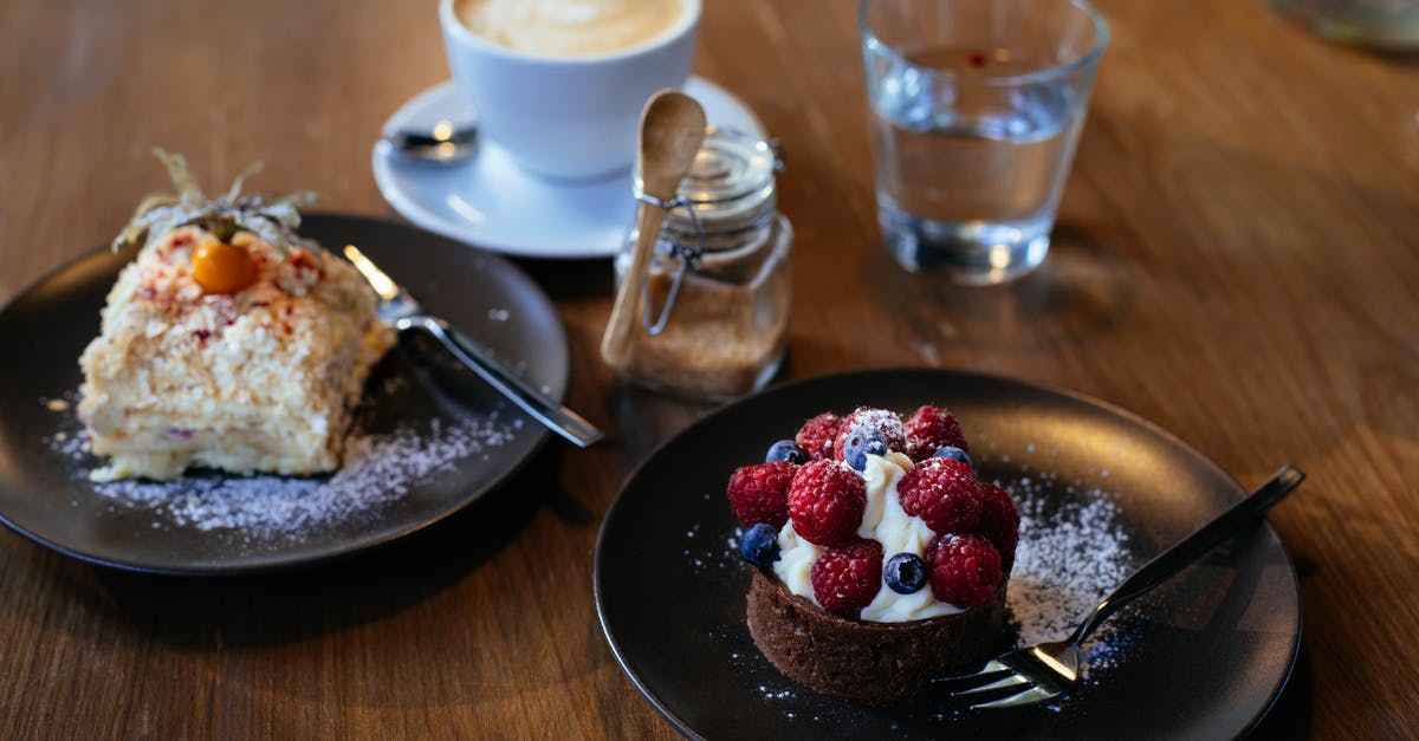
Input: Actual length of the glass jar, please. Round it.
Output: 4 in
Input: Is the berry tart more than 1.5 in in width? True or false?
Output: true
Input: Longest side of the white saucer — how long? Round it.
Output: 6 in
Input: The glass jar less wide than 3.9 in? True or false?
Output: true
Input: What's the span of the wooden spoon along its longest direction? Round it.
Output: 4 in
